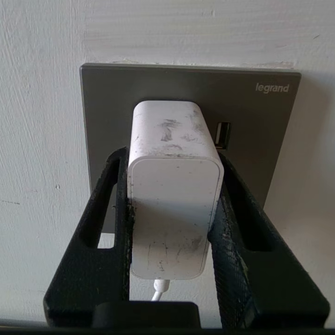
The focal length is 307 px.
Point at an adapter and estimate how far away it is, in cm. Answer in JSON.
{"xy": [174, 186], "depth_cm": 9.7}
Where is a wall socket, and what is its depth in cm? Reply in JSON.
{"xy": [121, 92], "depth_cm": 13.1}
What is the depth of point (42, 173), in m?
0.165
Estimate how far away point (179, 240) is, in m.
0.109
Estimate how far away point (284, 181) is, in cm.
16.1
